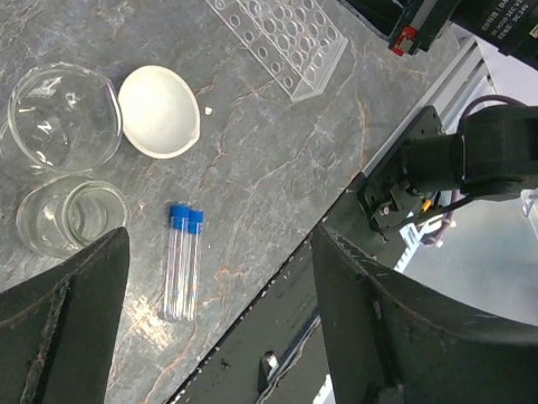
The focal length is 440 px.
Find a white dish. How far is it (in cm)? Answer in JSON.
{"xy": [157, 103], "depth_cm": 31.3}
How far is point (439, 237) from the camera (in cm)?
54.2
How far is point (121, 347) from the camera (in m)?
0.30
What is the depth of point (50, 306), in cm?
8.4
